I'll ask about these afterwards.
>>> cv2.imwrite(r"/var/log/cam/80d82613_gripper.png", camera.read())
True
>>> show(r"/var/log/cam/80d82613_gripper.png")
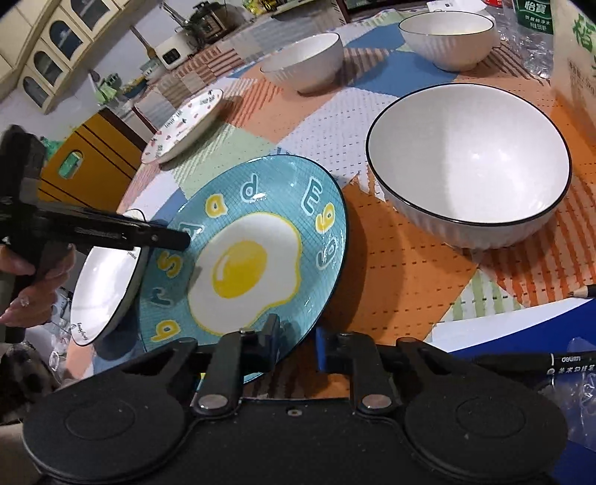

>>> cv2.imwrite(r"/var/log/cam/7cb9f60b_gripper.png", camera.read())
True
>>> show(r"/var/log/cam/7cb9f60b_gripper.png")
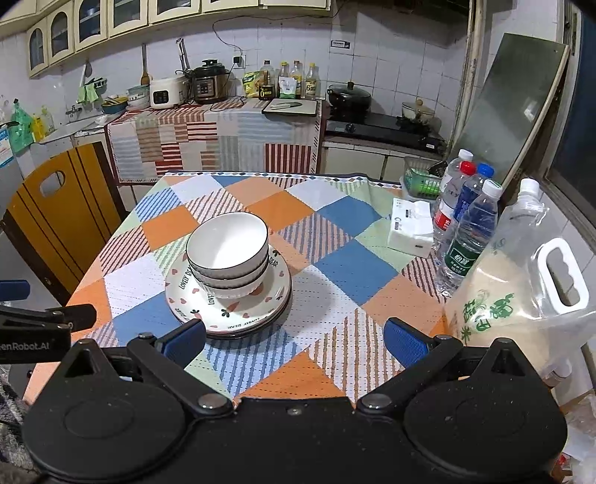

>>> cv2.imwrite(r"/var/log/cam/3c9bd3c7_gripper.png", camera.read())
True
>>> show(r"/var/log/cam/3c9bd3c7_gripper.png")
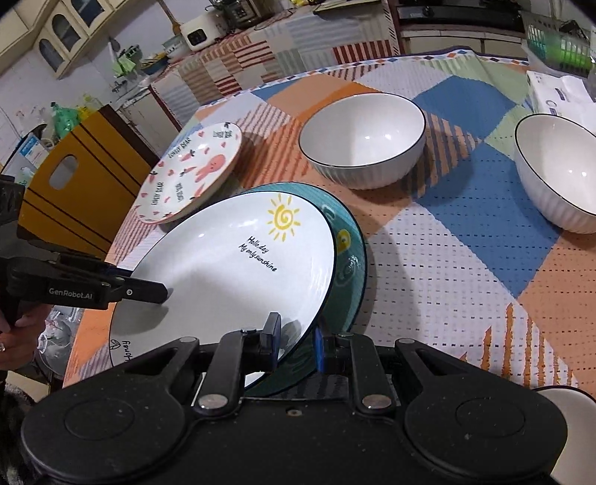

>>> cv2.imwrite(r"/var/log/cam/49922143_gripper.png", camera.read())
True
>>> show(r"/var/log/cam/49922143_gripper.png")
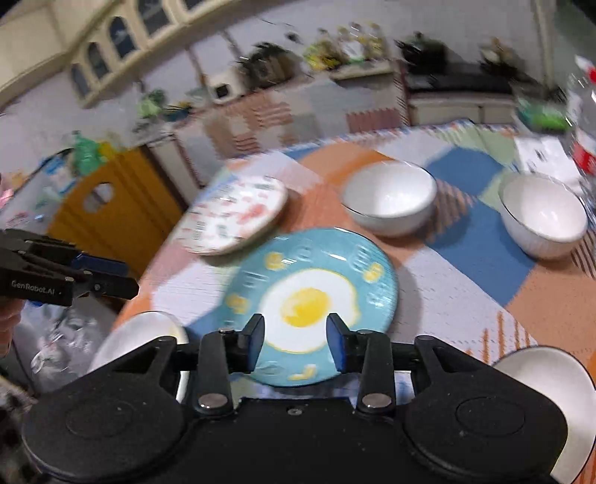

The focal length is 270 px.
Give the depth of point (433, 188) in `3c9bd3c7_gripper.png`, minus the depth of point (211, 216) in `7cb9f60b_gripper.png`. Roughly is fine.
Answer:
-15 inches
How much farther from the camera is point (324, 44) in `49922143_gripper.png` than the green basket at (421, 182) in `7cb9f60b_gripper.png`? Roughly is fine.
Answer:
23 inches
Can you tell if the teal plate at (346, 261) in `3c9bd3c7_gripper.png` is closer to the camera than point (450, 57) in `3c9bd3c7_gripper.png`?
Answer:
yes
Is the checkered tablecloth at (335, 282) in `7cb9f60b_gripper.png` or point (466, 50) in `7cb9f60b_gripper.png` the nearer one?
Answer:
the checkered tablecloth at (335, 282) in `7cb9f60b_gripper.png`
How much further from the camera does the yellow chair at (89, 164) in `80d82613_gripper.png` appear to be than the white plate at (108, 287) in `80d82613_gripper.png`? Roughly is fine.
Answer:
about 10 inches
